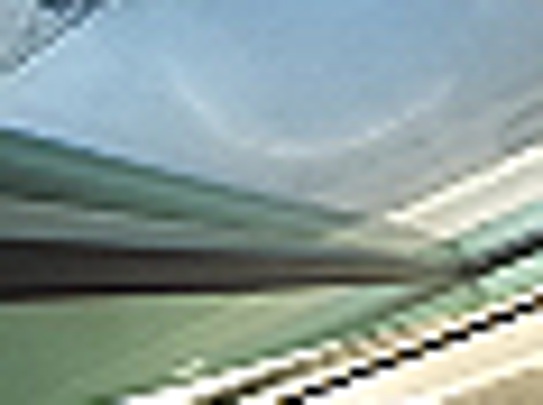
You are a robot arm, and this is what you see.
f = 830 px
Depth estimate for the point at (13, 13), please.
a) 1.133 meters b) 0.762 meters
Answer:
a) 1.133 meters
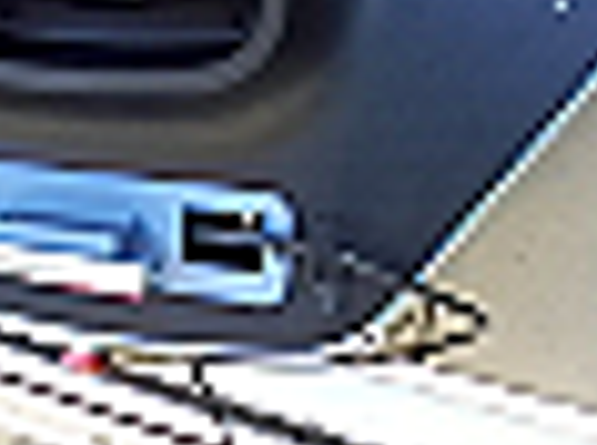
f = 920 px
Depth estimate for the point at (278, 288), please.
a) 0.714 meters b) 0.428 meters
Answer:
b) 0.428 meters
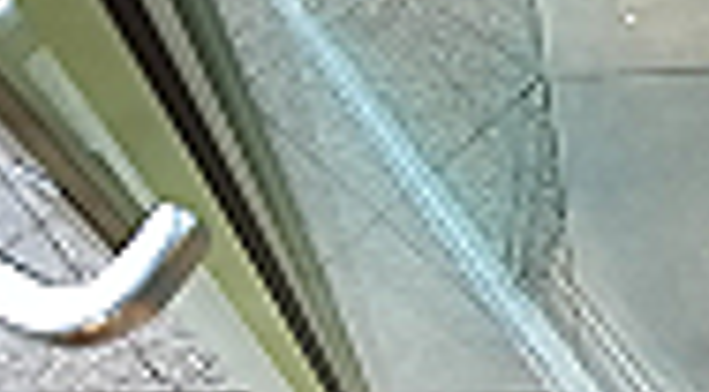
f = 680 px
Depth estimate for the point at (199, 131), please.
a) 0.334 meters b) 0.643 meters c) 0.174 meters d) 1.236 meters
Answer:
a) 0.334 meters
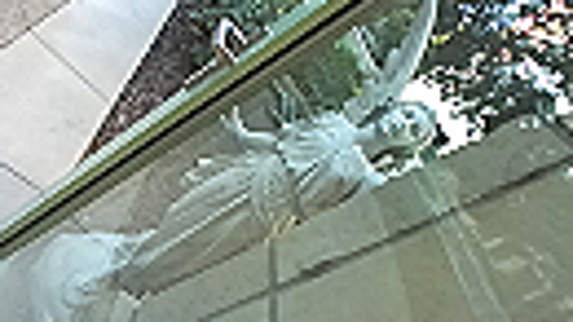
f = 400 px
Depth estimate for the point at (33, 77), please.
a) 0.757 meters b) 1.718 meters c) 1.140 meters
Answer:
b) 1.718 meters
